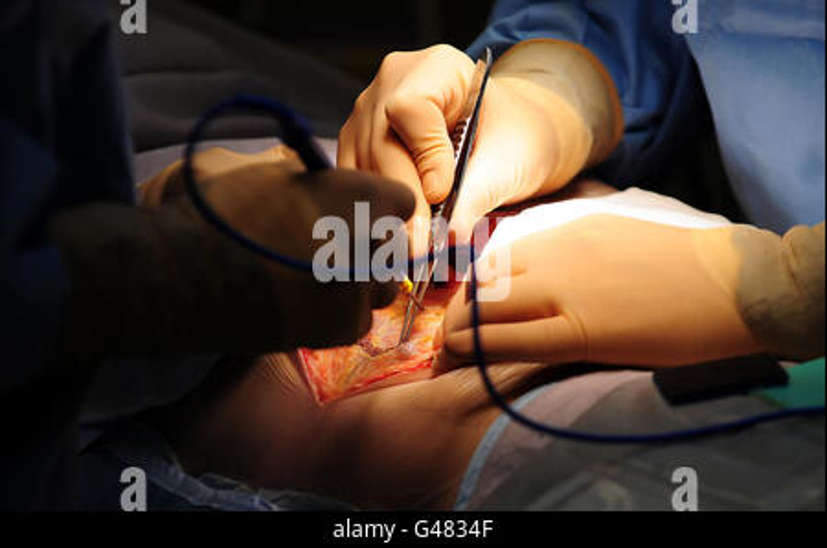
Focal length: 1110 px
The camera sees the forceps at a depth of 23 in.
